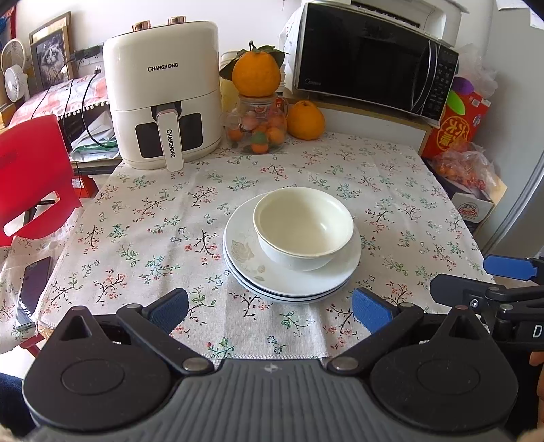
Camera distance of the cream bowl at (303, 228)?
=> The camera is 0.333 m from the cream bowl at (303, 228).
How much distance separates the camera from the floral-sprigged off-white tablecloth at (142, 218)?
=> 0.389 m or so.
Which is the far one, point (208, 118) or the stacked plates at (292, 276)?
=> The farther one is point (208, 118).
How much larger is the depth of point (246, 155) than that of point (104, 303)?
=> Close to 0.257 m.
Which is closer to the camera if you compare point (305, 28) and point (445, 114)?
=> It looks like point (305, 28) is nearer.
